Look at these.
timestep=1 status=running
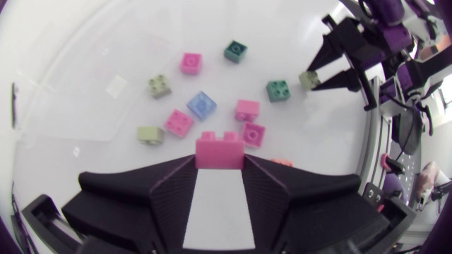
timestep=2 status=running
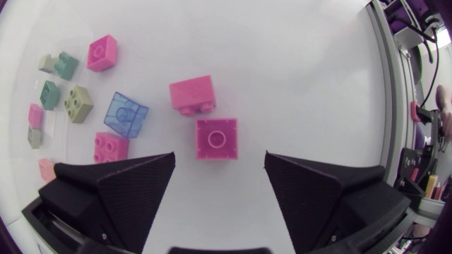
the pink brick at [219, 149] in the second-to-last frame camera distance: 9.8 centimetres
